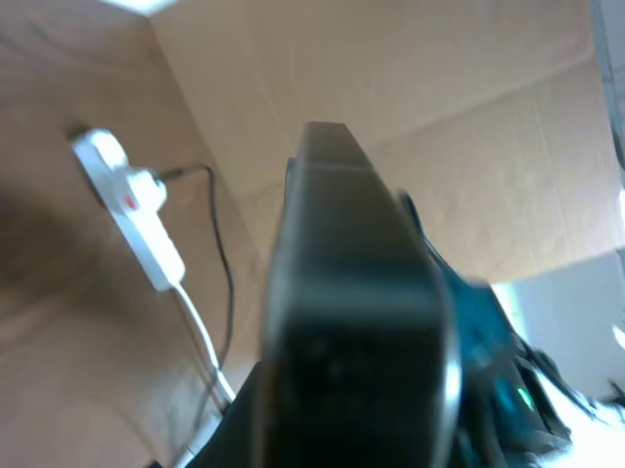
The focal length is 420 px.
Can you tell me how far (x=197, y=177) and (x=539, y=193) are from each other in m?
0.703

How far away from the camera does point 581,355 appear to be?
3.691m

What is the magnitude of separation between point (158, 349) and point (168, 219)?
0.705 feet

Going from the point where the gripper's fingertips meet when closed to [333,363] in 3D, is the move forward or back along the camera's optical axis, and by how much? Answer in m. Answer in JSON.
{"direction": "back", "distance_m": 0.050}

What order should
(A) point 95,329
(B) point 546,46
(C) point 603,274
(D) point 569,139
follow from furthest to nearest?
(C) point 603,274
(D) point 569,139
(B) point 546,46
(A) point 95,329

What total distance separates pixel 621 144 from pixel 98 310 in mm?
3231

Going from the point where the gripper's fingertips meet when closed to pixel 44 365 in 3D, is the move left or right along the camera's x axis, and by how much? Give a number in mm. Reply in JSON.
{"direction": "left", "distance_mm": 224}

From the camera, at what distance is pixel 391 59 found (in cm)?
82.9

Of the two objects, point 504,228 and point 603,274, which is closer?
point 504,228

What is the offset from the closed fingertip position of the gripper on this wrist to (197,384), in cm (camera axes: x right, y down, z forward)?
(-15.2, 16.7, 46.5)

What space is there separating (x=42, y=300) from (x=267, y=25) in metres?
0.675

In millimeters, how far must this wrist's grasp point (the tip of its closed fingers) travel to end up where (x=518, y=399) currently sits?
204

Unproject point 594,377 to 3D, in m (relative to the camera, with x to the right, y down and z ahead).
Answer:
(2.484, 1.269, 3.730)

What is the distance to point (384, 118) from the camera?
2.854 ft

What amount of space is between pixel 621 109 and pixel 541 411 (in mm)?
3117

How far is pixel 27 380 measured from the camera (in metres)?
0.331

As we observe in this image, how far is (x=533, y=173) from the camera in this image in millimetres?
879

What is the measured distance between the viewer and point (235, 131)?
908 millimetres

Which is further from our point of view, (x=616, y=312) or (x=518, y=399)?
(x=616, y=312)

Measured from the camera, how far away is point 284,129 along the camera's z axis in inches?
35.32

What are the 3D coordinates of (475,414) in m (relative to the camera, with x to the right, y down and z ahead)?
(0.087, 0.097, 0.227)

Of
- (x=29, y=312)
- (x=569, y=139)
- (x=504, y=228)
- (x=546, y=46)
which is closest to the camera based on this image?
(x=29, y=312)

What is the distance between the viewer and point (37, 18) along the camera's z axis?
504 millimetres

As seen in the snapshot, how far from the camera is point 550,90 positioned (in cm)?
82.0

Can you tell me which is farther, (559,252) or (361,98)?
(559,252)

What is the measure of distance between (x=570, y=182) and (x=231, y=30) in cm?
76.0

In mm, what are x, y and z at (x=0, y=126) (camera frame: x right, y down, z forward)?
(-298, -103, 395)
